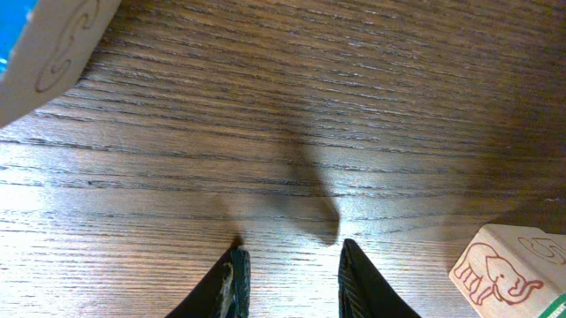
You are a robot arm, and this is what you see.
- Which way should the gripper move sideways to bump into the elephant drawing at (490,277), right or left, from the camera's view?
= right
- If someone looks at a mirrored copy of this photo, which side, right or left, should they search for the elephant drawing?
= left
